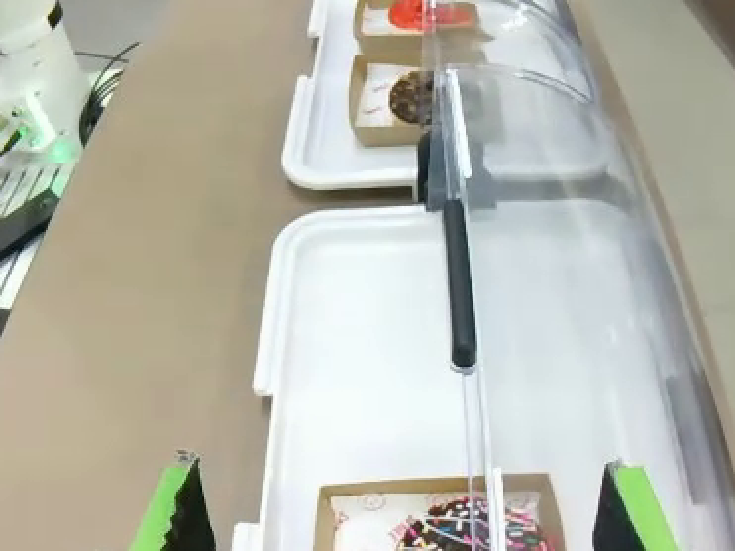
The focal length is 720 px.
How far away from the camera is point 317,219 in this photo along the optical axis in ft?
1.977

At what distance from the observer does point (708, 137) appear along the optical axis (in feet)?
6.624

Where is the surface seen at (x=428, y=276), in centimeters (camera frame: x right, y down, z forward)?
(4.9, 0.1, 57.6)

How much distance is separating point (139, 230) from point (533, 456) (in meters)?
0.416

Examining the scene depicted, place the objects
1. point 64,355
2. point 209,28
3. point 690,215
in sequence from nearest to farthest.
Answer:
1. point 64,355
2. point 209,28
3. point 690,215

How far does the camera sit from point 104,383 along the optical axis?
1.777 feet

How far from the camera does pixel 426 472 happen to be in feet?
1.514

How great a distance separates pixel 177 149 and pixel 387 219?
27.3cm

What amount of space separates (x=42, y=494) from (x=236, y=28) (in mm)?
652

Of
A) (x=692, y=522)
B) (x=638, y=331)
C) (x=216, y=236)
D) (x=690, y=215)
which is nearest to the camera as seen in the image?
(x=692, y=522)

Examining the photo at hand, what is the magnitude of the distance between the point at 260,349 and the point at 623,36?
2382mm

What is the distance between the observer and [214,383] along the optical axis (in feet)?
1.747

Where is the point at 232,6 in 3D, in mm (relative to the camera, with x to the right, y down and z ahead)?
(-189, -377, 949)

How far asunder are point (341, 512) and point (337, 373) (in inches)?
4.57

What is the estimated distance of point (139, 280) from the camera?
2.015 ft

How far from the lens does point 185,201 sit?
2.223 feet

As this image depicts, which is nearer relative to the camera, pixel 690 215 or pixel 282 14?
pixel 282 14

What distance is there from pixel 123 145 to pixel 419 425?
18.64 inches

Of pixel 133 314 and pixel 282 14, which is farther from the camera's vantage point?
pixel 282 14

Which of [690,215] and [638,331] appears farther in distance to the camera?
[690,215]

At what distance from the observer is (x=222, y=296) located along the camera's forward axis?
1.943 feet

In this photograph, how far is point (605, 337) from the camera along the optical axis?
516 mm

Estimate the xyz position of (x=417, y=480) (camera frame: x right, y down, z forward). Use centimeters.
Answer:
(3.0, 12.4, 42.2)
